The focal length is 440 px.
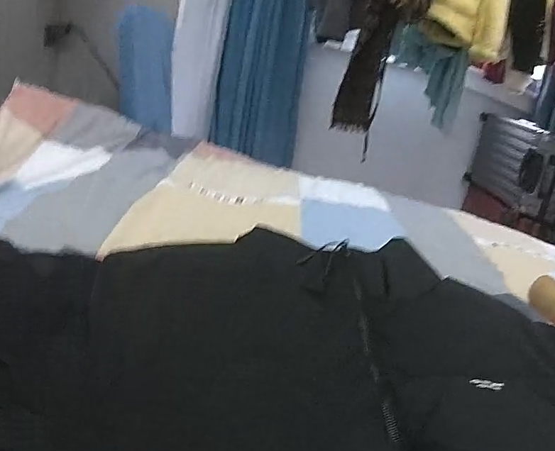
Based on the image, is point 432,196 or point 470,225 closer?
point 470,225

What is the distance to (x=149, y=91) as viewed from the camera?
1153mm

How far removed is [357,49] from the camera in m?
1.383

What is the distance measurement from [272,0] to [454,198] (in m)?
1.444

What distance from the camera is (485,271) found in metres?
0.642

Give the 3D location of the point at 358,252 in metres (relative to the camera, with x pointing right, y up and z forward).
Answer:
(0.089, -0.029, 0.482)

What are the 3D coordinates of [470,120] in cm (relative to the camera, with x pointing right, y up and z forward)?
(103.7, 63.5, 221.4)

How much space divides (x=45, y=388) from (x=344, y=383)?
0.644ft

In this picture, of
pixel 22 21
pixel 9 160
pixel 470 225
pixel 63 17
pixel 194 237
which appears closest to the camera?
pixel 194 237

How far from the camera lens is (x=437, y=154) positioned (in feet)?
7.564

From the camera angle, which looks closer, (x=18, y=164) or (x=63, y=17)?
(x=18, y=164)

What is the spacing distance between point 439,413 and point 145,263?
0.275 meters

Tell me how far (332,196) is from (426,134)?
168.6cm

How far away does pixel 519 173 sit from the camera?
178.0 cm

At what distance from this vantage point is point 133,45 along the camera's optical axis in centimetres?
99.3

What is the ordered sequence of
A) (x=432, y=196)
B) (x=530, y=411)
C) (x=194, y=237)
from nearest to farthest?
1. (x=530, y=411)
2. (x=194, y=237)
3. (x=432, y=196)

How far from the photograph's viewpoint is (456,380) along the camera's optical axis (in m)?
0.314

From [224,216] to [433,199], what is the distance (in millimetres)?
2020

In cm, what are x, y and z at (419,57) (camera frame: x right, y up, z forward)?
(59.9, 77.3, 175.7)

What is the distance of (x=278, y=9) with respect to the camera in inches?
77.72

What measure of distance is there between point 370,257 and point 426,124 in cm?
200.7

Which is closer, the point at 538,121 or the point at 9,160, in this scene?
the point at 9,160

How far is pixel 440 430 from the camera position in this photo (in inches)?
9.98
